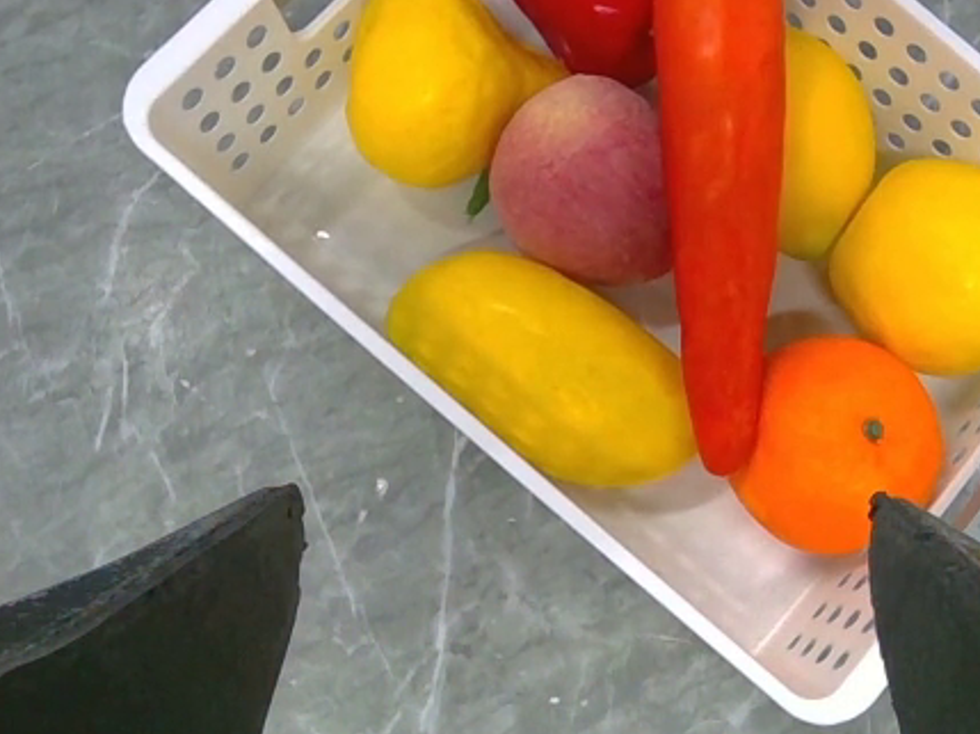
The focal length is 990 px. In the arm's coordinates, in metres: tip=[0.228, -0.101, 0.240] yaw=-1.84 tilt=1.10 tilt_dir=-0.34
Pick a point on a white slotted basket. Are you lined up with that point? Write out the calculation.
White slotted basket: pixel (231, 108)
Where the gripper would land if lowered vertically: (533, 563)
Error right in the picture ≈ -0.109 m
Error up in the picture ≈ 0.149 m
Picture right, in the arm's axes = (cos(yaw), sin(yaw)) = (cos(-1.84), sin(-1.84)) = (-0.266, -0.964)
Picture up, in the arm's axes = (-sin(yaw), cos(yaw)) = (0.964, -0.266)
Move = error right · picture right + error up · picture up = -0.109 · (-0.266, -0.964) + 0.149 · (0.964, -0.266) = (0.173, 0.065) m
New position = tip + move = (0.228, -0.101) + (0.173, 0.065) = (0.401, -0.036) m
Distance to move = √(0.173² + 0.065²) = 0.185 m
Lined up (within 0.02 m)? 0.185 ≥ 0.02, so no
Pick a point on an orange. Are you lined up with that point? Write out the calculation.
Orange: pixel (850, 428)
Where the gripper would land if lowered vertically: (533, 563)
Error right in the picture ≈ 0.099 m
Error up in the picture ≈ 0.042 m
Picture right, in the arm's axes = (cos(yaw), sin(yaw)) = (cos(-1.84), sin(-1.84)) = (-0.266, -0.964)
Picture up, in the arm's axes = (-sin(yaw), cos(yaw)) = (0.964, -0.266)
Move = error right · picture right + error up · picture up = 0.099 · (-0.266, -0.964) + 0.042 · (0.964, -0.266) = (0.014, -0.107) m
New position = tip + move = (0.228, -0.101) + (0.014, -0.107) = (0.242, -0.208) m
Distance to move = √(0.014² + (-0.107)²) = 0.108 m
Lined up (within 0.02 m)? 0.108 ≥ 0.02, so no
